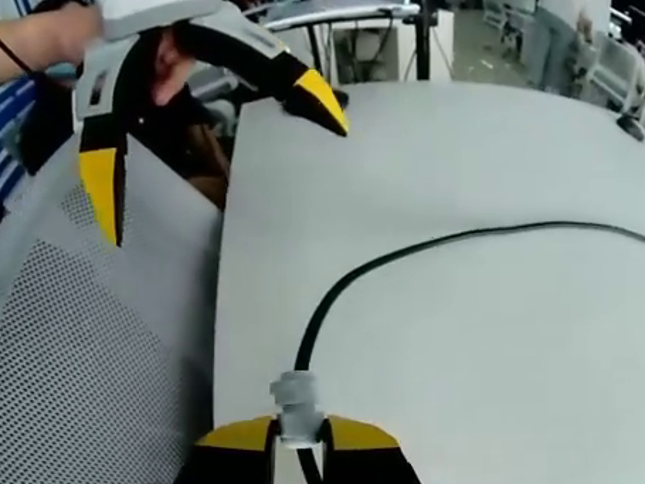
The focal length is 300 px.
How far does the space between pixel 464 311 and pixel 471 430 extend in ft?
0.297

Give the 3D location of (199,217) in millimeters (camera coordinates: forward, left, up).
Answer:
(295, 128, 27)

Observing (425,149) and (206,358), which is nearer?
(206,358)

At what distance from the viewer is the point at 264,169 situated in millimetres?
349

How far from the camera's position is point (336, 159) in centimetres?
34.5

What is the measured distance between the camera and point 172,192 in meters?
0.271

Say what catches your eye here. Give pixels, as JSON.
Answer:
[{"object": "white cable gland", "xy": [298, 399]}]

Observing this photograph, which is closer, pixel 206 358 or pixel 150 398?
pixel 150 398

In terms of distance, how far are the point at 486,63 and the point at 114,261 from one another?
381.6 cm

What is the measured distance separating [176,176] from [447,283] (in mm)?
275

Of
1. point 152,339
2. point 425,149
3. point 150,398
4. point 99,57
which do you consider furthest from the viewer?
point 425,149

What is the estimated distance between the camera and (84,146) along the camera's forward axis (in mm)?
109

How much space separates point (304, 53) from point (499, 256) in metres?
1.720

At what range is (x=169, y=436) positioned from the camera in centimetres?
16.9

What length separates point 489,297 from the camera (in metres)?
0.215

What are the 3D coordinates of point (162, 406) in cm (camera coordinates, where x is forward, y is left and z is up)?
(18.0, 12.0, -12.4)

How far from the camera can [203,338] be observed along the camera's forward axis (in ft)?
0.775

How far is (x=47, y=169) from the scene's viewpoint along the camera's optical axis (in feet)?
0.512
